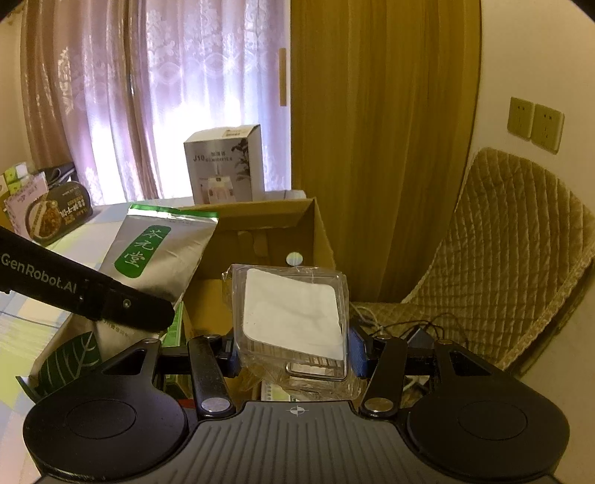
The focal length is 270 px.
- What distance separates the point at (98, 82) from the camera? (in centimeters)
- Approx. 103.4 centimeters
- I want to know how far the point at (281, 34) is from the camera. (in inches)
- Approx. 40.8 inches
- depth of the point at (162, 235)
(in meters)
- Approx. 0.179 meters
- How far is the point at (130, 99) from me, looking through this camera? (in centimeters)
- Approx. 112.4 centimeters
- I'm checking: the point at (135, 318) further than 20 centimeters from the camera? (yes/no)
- No
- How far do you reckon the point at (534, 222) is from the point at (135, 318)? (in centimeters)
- Approx. 59.6 centimeters
